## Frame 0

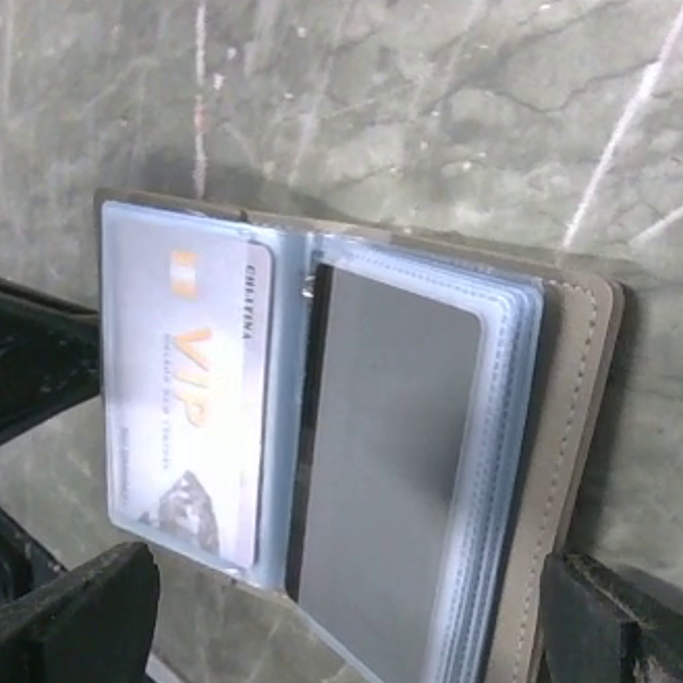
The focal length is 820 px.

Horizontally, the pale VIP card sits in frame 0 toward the left.
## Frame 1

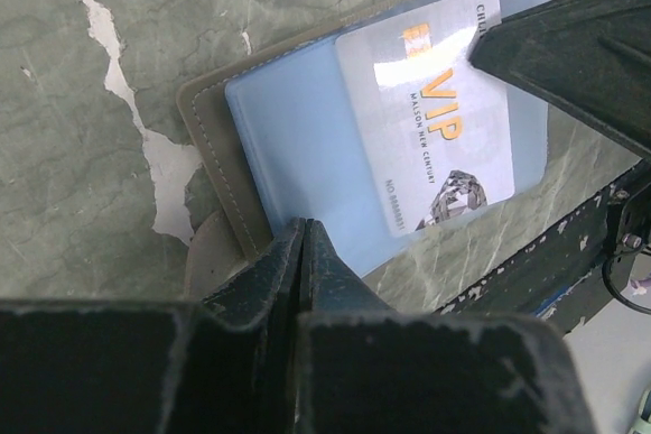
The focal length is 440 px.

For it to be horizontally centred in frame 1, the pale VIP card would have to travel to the left.
